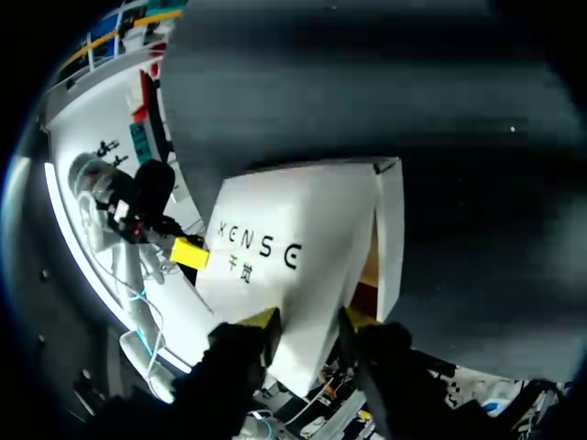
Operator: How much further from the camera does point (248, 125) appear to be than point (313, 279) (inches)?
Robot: 3.7 in
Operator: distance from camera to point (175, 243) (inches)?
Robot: 6.8 in
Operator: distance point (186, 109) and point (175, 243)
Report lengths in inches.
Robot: 12.9 in
